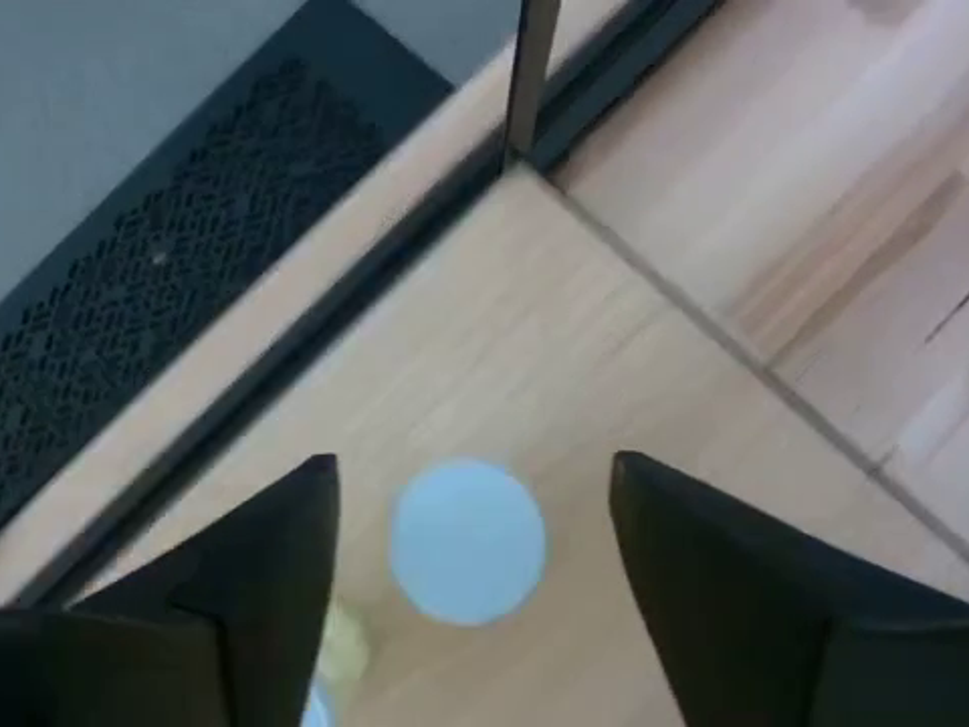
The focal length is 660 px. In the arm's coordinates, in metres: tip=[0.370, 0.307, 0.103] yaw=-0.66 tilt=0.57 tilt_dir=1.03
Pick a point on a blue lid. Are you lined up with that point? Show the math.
Blue lid: pixel (467, 538)
Going straight down, the gripper lands at: (474, 484)
Gap right in the image ~ -0.001 m
Gap up in the image ~ -0.008 m
Image right, in the arm's axes = (cos(yaw), sin(yaw)) = (cos(-0.66), sin(-0.66)) = (0.790, -0.613)
Image up, in the arm's axes = (-sin(yaw), cos(yaw)) = (0.613, 0.790)
Move = gap right * image right + gap up * image up = -0.001 * (0.790, -0.613) + (-0.008) * (0.613, 0.790) = (-0.006, -0.006) m
New position = tip + move = (0.370, 0.307) + (-0.006, -0.006) = (0.364, 0.301) m
Distance to move = sqrt((-0.006)**2 + (-0.006)**2) = 0.008 m
Lined up (within 0.02 m)? 0.008 < 0.02, so yes
